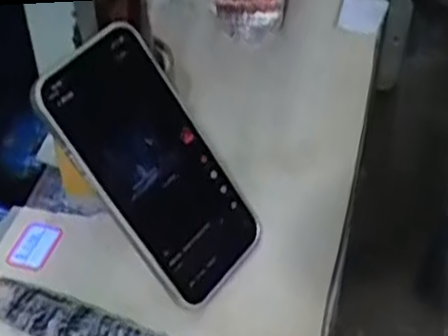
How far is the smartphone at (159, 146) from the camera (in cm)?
45.4
